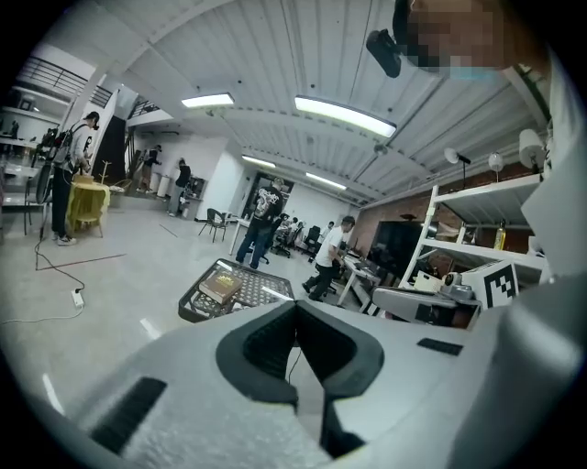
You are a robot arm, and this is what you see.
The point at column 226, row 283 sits 0.69 metres from the camera.
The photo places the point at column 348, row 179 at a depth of 3.83 metres.
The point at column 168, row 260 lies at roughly 1.55 metres from the camera.
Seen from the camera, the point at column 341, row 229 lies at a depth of 2.04 metres.
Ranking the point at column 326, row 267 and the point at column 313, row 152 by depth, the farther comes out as the point at column 313, row 152.
